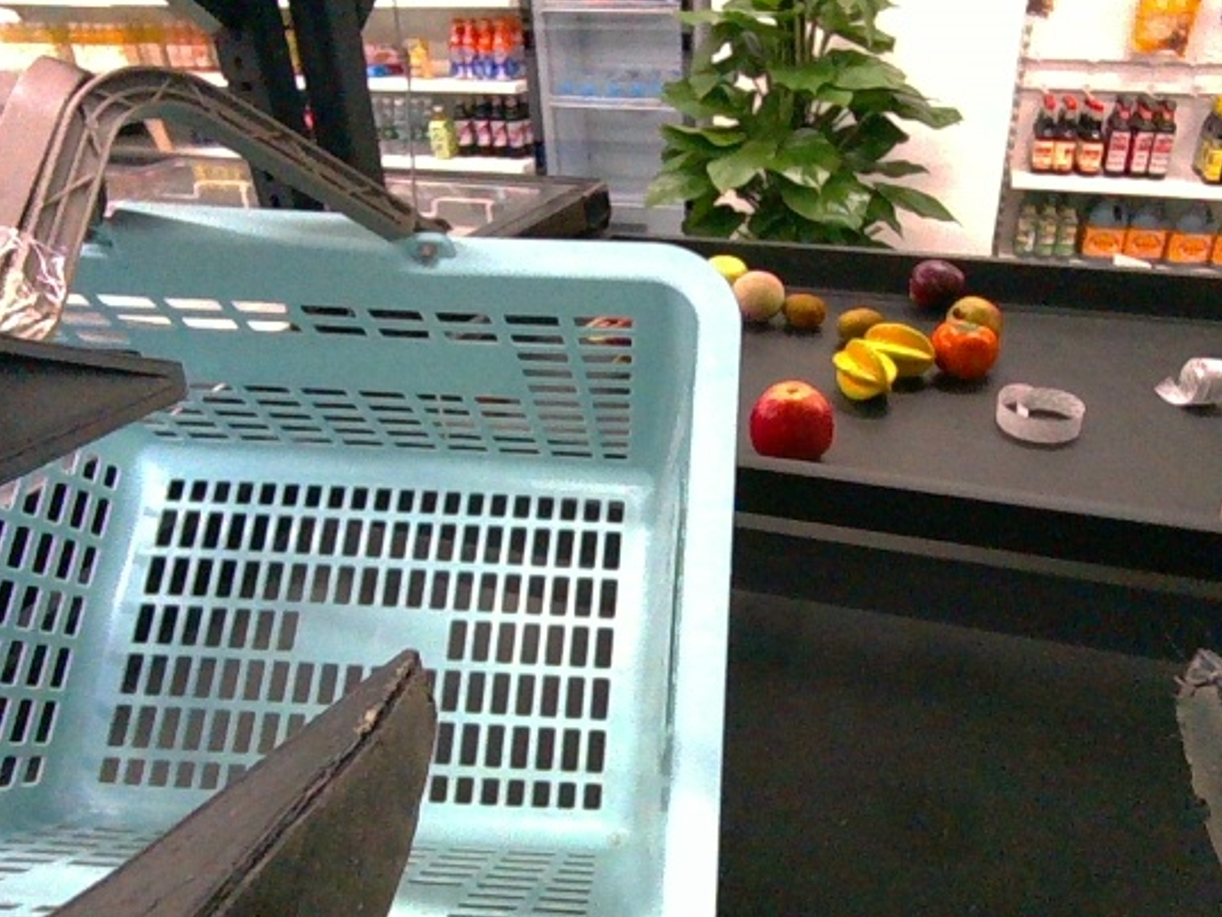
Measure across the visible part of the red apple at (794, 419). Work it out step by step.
Real span ≈ 9.0 cm
Endpoints: (751, 419), (833, 419)
Span in pixels = 833 - 751 = 82 px
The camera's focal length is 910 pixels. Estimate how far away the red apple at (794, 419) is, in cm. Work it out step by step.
Depth = focal length × real span / span in pixels = 910 × 9.0 / 82 = 99.9 cm
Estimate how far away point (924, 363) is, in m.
1.180
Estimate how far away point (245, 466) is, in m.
0.498
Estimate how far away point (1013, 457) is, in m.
1.013
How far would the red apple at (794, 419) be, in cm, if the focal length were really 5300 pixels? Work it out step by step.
Depth = focal length × real span / span in pixels = 5300 × 9.0 / 82 = 581.7 cm
